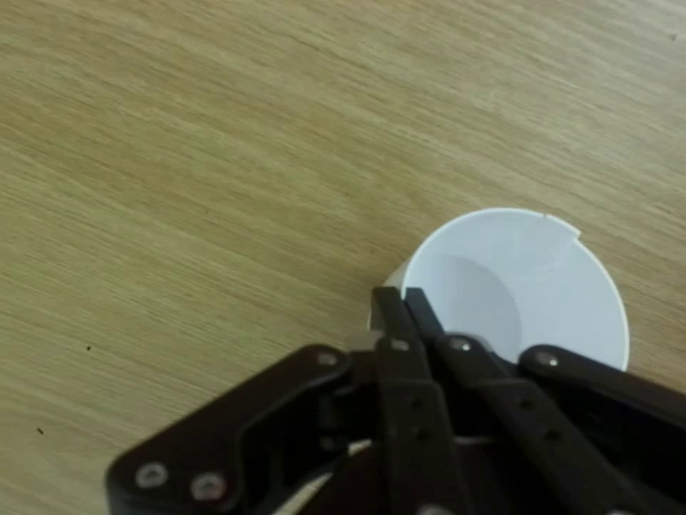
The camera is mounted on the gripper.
camera range to the point at <166, 217>: 26 cm
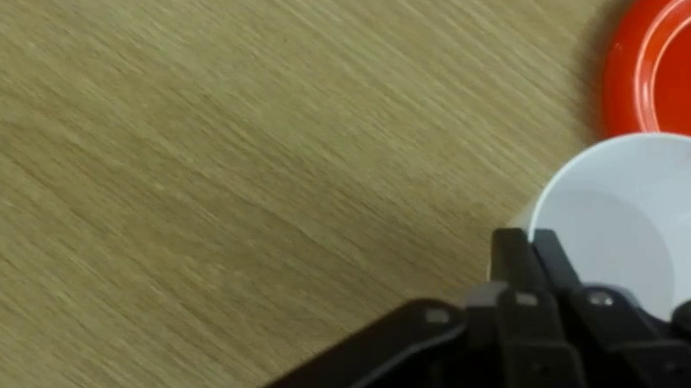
camera range to the point at <71, 309>: 26 cm
